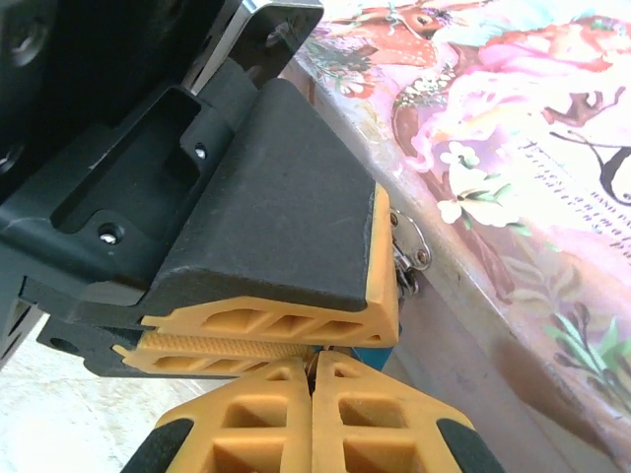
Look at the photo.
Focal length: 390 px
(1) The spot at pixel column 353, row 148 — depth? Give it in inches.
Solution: Looks like 5.6 inches.
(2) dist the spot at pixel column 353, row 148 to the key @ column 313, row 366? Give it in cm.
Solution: Roughly 8.5 centimeters.
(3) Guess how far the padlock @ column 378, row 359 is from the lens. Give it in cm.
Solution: 10.3 centimeters.
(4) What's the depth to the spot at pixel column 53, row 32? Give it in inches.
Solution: Looks like 1.7 inches.
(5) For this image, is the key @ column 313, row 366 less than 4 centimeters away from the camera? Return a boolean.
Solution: False
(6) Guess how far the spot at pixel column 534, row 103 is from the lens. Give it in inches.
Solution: Looks like 5.9 inches.
